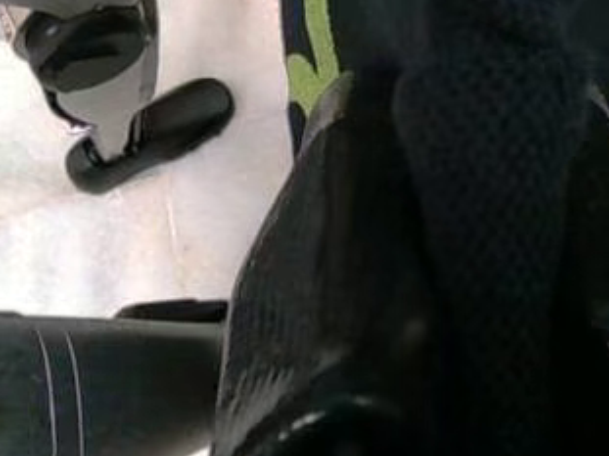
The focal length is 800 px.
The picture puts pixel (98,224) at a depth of 87.7 cm.
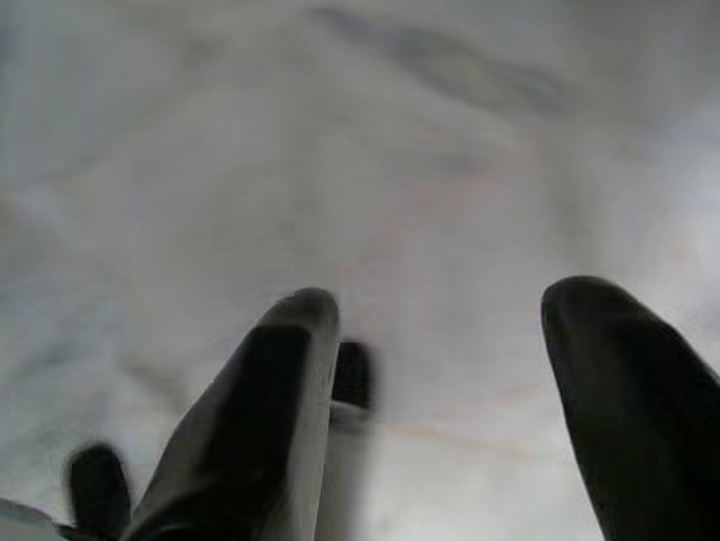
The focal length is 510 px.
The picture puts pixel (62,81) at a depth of 83.4 cm.
